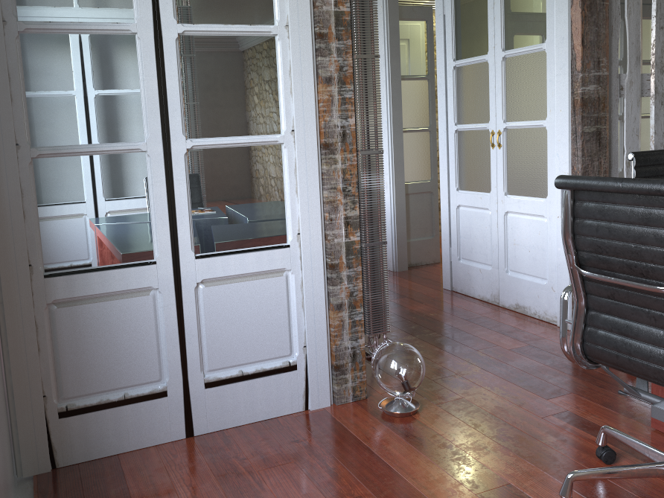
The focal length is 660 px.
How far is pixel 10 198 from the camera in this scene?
2246 millimetres

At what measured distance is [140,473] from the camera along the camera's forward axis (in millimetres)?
2401

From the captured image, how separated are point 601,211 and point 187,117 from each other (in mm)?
1509

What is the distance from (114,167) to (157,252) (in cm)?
36

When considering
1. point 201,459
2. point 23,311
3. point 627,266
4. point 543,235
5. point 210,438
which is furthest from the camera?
point 543,235

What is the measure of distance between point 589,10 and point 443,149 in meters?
1.68

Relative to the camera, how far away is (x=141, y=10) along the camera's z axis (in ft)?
7.71

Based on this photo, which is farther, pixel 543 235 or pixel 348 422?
pixel 543 235

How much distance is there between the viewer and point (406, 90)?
5.45 meters

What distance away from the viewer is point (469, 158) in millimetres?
4454

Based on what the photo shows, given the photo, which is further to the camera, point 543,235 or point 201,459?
point 543,235

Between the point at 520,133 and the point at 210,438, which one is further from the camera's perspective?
the point at 520,133

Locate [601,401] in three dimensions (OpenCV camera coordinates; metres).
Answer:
(1.13, 0.64, 2.84)

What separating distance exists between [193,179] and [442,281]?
2.98 meters

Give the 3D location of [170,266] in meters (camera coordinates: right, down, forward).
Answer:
(-0.62, 0.07, 2.53)

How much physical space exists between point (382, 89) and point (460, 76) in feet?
3.30

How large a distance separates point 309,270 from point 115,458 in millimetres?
1042

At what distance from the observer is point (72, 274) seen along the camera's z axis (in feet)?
7.81

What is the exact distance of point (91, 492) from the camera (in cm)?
228

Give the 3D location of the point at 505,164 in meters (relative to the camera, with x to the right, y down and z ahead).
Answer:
(1.08, -0.53, 4.13)

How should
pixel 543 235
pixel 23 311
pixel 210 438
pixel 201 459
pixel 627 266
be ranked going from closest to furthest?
pixel 627 266
pixel 23 311
pixel 201 459
pixel 210 438
pixel 543 235

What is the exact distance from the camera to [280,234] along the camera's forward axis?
272 cm

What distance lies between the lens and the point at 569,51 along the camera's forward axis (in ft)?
11.6
